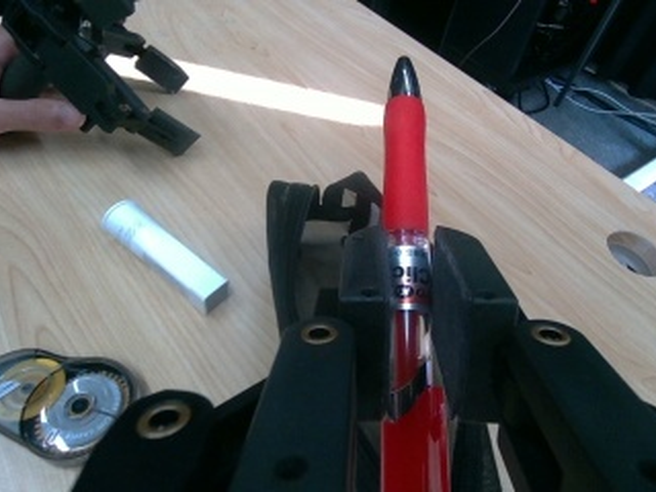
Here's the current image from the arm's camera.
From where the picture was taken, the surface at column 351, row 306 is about 0.08 m away.
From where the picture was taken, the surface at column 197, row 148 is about 0.37 m away.
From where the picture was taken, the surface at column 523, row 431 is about 0.07 m away.
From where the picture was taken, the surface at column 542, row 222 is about 0.36 m away.
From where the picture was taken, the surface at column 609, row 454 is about 0.05 m away.
